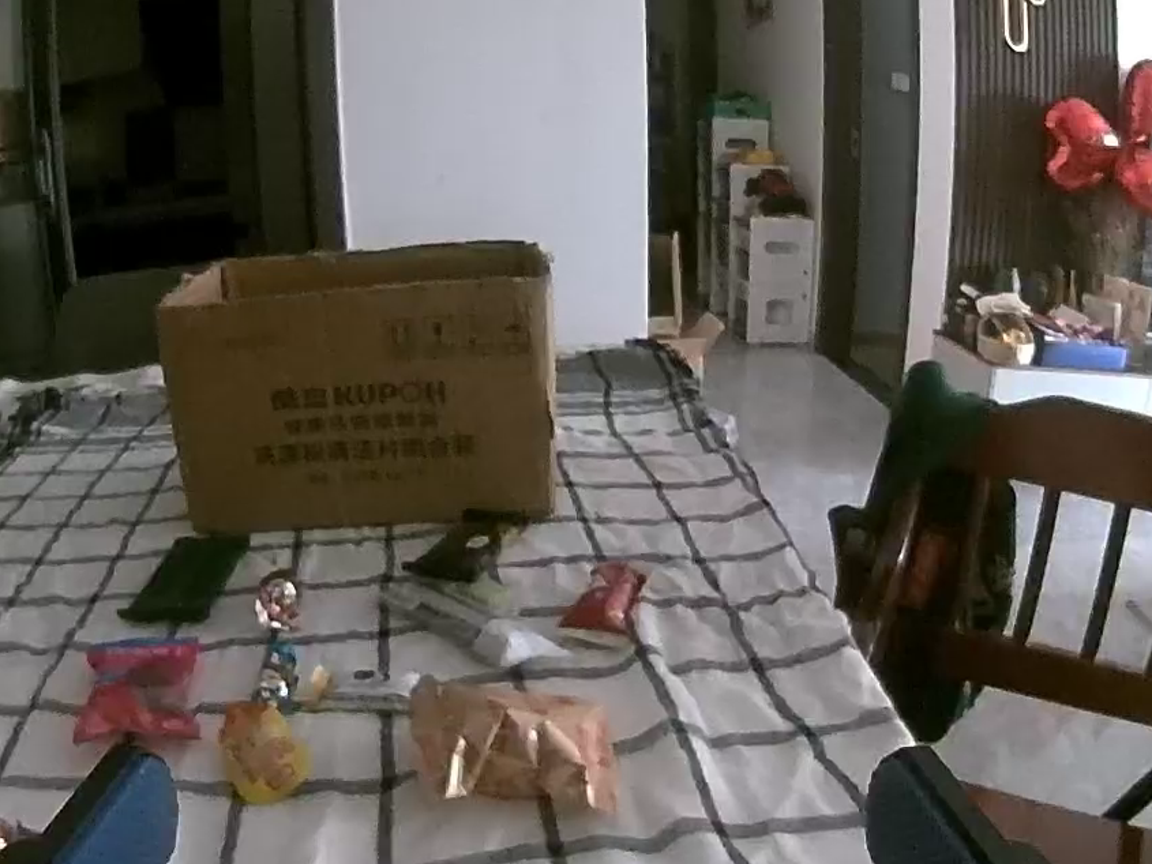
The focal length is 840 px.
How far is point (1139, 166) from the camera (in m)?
1.89
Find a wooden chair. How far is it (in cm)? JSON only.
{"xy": [1129, 457], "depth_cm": 47.3}
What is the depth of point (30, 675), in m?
0.37
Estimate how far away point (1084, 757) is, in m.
1.26
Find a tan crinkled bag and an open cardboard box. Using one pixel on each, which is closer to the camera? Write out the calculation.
Tan crinkled bag: at (518, 739), depth ~ 28.8 cm
Open cardboard box: at (368, 405), depth ~ 47.8 cm
Compare the depths: 28.8 < 47.8
Closer to the camera: tan crinkled bag
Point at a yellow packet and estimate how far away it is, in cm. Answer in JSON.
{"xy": [263, 750], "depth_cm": 30.6}
